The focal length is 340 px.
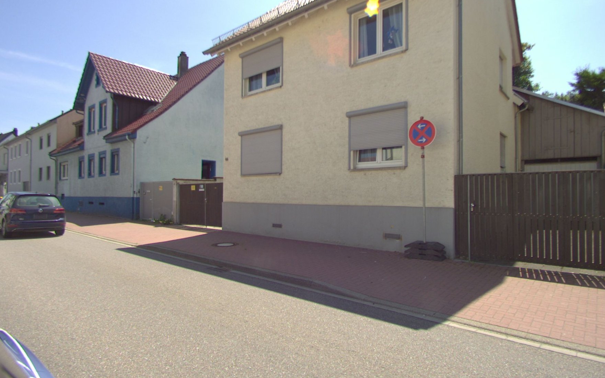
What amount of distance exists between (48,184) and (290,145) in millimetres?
27382

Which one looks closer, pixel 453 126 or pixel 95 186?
pixel 453 126

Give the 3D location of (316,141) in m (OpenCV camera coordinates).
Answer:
(0.39, -1.34, 9.86)

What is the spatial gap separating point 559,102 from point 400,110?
8.91 meters

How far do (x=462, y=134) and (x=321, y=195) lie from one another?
3884 millimetres

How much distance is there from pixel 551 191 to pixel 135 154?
1740 cm

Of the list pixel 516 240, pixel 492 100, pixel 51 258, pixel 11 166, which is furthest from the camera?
pixel 11 166

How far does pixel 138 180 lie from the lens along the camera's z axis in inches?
693

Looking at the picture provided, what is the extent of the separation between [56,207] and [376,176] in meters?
10.6

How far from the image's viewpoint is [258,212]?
37.2 ft

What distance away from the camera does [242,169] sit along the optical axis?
1197 centimetres

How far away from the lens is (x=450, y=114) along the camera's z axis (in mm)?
7427

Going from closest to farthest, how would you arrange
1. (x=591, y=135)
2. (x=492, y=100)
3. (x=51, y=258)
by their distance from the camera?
(x=51, y=258)
(x=492, y=100)
(x=591, y=135)

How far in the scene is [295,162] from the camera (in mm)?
10314

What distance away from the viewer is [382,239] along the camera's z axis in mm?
8377

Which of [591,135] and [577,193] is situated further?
[591,135]

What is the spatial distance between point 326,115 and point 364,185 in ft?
7.46

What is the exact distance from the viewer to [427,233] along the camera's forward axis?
7.70 meters

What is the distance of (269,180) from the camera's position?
36.4ft

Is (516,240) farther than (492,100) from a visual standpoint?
No

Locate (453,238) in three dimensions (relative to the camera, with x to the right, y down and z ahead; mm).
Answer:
(3200, 1025, 7312)

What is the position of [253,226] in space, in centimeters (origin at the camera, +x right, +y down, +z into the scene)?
(-165, 123, 1147)

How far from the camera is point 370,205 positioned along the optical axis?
28.4 ft
